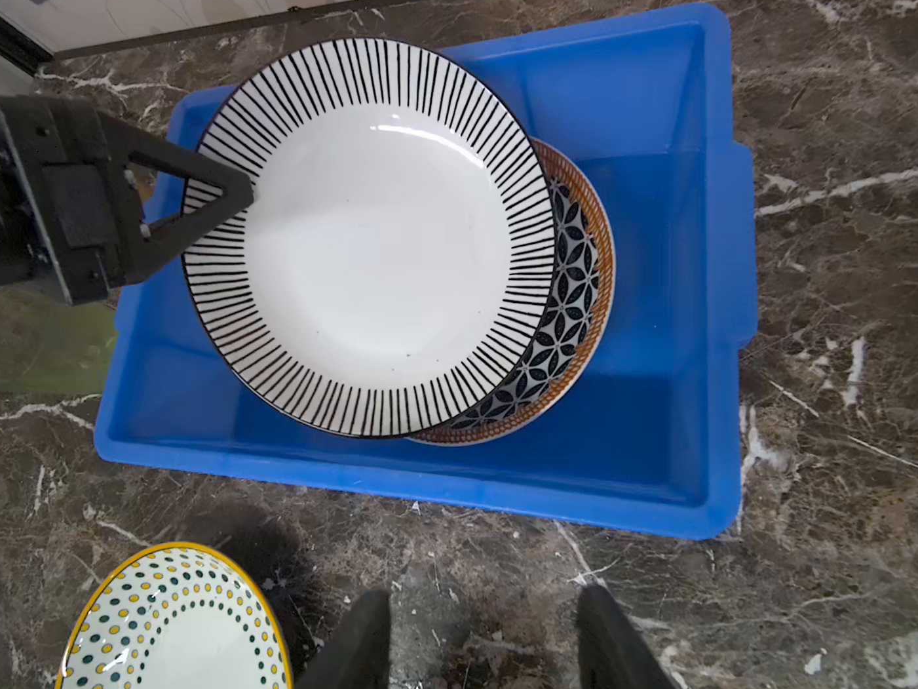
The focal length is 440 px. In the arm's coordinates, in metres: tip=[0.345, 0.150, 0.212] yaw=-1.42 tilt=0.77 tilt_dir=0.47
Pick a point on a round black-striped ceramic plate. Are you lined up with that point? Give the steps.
Round black-striped ceramic plate: pixel (381, 244)
Going straight down, the gripper lands at: (571, 525)
Error right in the image ≈ -0.099 m
Error up in the image ≈ 0.157 m
Image right, in the arm's axes = (cos(yaw), sin(yaw)) = (cos(-1.42), sin(-1.42)) = (0.150, -0.989)
Image up, in the arm's axes = (-sin(yaw), cos(yaw)) = (0.989, 0.150)
Move = error right × image right + error up × image up = -0.099 × (0.150, -0.989) + 0.157 × (0.989, 0.150) = (0.140, 0.121) m
Target = tip + move = (0.345, 0.150) + (0.140, 0.121) = (0.485, 0.271) m
Length of the move = √(0.140² + 0.121²) = 0.185 m
Lined up (within 0.02 m)? 0.185 ≥ 0.02, so no
